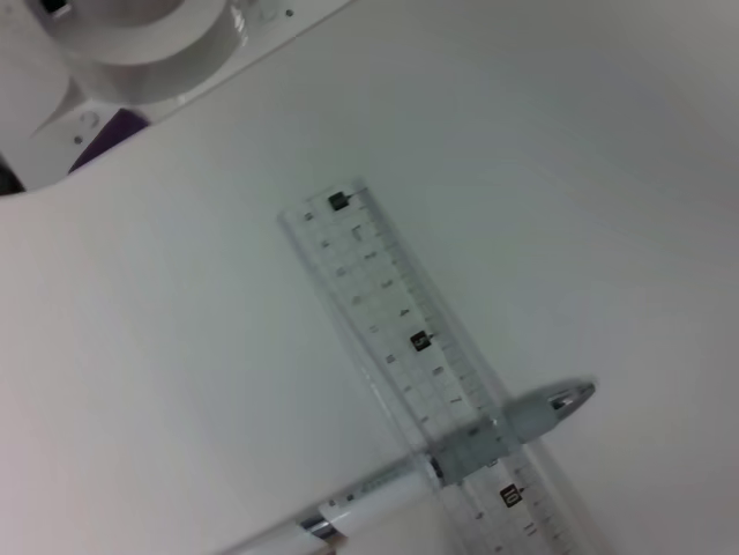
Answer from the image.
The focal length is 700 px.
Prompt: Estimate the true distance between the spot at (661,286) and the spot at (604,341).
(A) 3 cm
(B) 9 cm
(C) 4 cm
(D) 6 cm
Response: A

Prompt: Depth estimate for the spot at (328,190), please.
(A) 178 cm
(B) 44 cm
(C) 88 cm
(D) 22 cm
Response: D

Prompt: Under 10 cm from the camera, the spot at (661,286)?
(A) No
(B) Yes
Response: A

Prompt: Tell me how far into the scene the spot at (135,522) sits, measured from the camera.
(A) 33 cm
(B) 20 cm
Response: B

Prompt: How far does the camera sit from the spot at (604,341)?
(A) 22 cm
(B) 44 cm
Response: A

